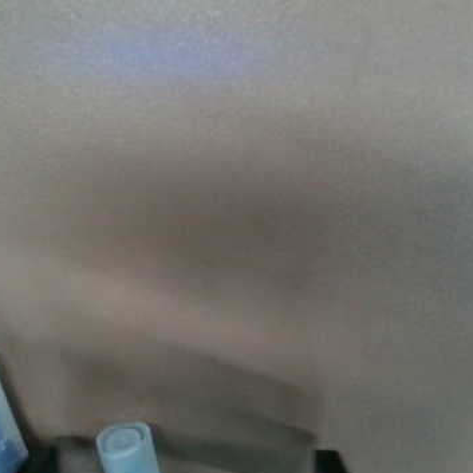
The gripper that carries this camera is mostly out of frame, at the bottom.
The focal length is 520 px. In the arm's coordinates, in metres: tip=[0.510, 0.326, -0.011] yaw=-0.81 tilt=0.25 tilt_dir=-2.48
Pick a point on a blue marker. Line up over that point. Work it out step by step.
Blue marker: at (127, 452)
Spot straight below the gripper: (190, 469)
Gap right in the image ≈ -0.017 m
Gap up in the image ≈ 0.016 m
Image right, in the arm's axes = (cos(yaw), sin(yaw)) = (cos(-0.81), sin(-0.81)) = (0.689, -0.724)
Image up, in the arm's axes = (-sin(yaw), cos(yaw)) = (0.724, 0.689)
Move = gap right × image right + gap up × image up = -0.017 × (0.689, -0.724) + 0.016 × (0.724, 0.689) = (0.000, 0.023) m
Target = tip + move = (0.510, 0.326) + (0.000, 0.023) = (0.510, 0.349) m
Distance to move = √(0.000² + 0.023²) = 0.023 m
Lined up to begin with (within 0.02 m)? 0.023 ≥ 0.02, so no
